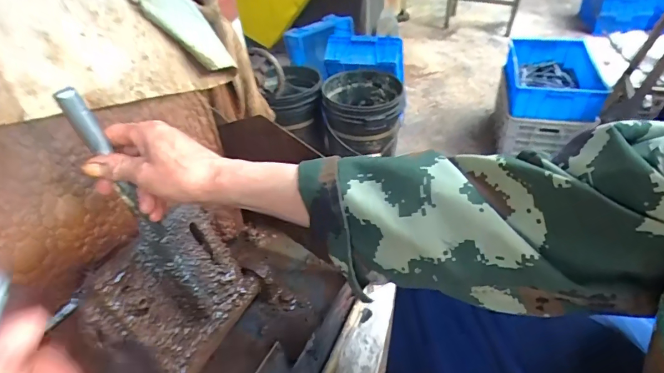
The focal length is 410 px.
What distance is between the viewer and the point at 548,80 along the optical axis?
194.3 cm

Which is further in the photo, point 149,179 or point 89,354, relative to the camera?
point 89,354

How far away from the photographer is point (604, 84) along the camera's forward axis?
6.214 ft

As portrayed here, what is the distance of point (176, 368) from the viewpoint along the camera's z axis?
19.32 inches

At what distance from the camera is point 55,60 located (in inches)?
17.14

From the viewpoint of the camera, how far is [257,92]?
2.636 ft

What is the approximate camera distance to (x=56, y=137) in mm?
418

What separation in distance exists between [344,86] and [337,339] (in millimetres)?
1498

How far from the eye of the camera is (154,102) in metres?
0.51

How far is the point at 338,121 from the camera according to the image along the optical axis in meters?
1.74

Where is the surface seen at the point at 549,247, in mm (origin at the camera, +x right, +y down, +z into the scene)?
(143, 40, 267)

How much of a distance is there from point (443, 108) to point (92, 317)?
7.466 feet

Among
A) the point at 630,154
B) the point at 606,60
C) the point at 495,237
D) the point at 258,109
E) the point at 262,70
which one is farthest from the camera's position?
the point at 606,60

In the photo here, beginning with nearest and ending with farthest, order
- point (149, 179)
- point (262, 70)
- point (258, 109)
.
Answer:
1. point (149, 179)
2. point (258, 109)
3. point (262, 70)

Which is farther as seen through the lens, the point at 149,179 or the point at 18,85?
the point at 18,85

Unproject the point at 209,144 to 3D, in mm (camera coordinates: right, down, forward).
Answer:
(-185, -63, 614)

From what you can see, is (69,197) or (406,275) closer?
(406,275)

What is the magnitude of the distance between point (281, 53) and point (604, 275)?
8.187 ft

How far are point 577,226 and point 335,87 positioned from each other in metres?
1.64

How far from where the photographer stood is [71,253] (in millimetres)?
435

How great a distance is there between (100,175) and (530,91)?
1.66 meters

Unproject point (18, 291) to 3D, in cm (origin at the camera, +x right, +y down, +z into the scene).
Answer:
(-31.2, 10.5, 40.5)

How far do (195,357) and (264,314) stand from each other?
0.394 ft
